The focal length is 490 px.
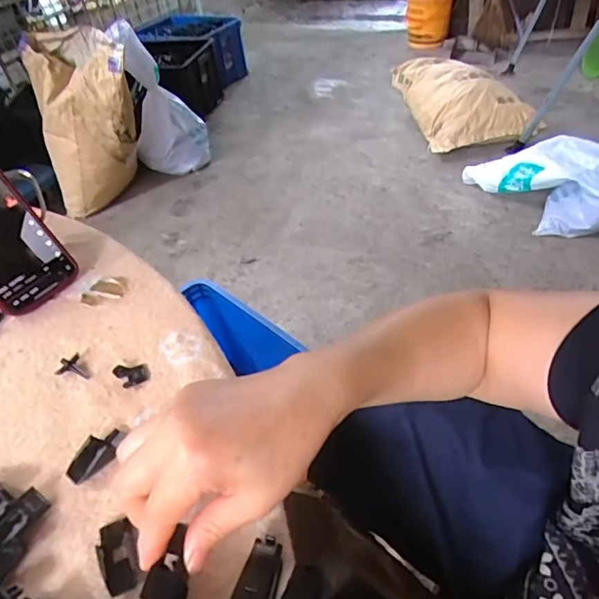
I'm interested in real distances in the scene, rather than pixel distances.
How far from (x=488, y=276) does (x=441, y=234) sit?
22.3cm

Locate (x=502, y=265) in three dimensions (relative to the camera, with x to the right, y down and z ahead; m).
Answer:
(0.645, -0.109, 1.545)

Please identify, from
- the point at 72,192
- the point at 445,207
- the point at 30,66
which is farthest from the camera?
the point at 445,207

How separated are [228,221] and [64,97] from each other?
0.581 meters

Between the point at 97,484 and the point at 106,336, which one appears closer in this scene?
the point at 97,484

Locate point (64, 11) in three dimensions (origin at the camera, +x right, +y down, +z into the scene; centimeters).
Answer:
(-94.4, -115.8, 195.5)

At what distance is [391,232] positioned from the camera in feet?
5.352

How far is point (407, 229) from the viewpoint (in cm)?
164.6

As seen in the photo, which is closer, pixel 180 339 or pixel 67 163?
pixel 180 339

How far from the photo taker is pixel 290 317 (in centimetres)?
140.2

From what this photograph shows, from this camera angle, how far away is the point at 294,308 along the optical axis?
1.414 m

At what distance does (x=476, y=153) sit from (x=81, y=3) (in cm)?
174.6

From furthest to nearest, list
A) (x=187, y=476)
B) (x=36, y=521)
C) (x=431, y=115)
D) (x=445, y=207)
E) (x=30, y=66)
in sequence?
(x=431, y=115), (x=445, y=207), (x=30, y=66), (x=36, y=521), (x=187, y=476)

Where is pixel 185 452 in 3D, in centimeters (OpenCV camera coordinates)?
(-5.4, 7.3, 23.1)

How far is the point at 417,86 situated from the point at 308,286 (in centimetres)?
133.7

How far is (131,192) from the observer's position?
177.3 cm

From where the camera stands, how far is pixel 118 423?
0.345m

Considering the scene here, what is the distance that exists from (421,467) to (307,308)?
103.0 cm

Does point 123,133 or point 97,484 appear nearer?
point 97,484

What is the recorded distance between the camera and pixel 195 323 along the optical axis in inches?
16.09

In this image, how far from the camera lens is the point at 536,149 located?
75.09 inches

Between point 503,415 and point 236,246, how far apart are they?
1234mm

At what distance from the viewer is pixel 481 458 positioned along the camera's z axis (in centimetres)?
40.2
